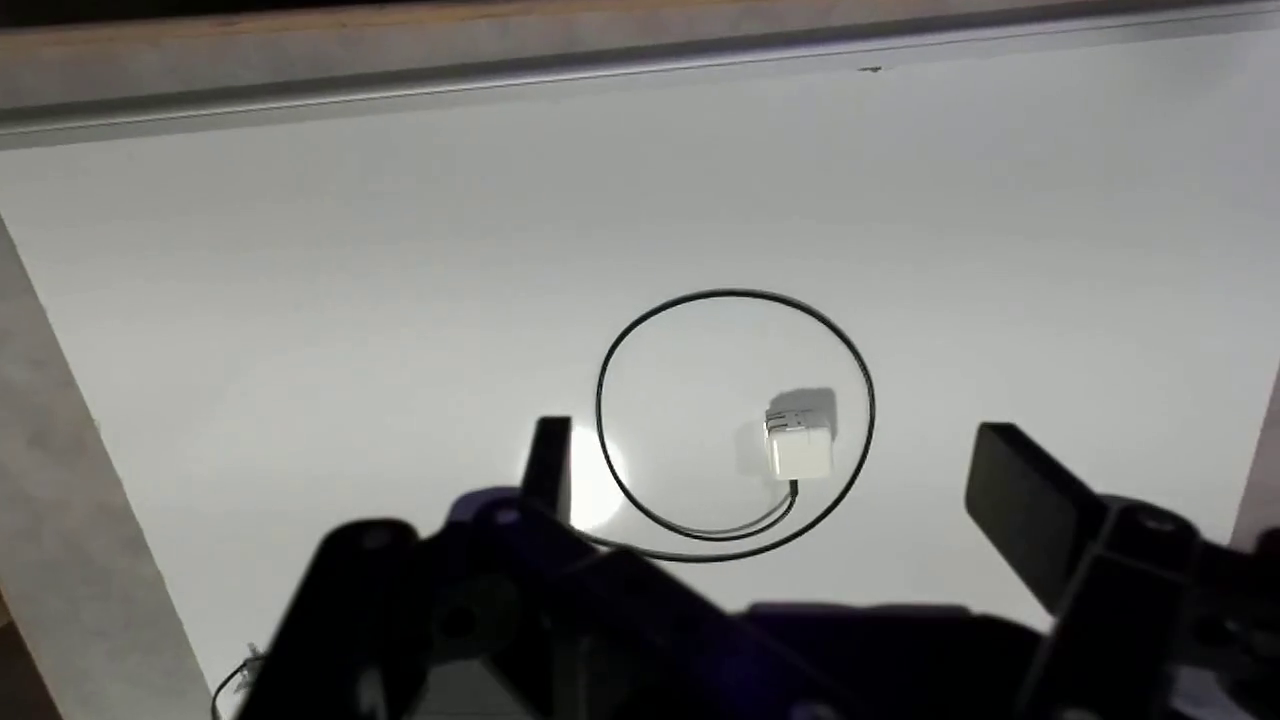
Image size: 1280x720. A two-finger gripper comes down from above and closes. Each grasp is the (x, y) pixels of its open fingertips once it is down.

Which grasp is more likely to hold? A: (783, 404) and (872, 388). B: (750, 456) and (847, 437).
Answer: B

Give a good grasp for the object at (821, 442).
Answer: [[753, 444], [839, 433]]

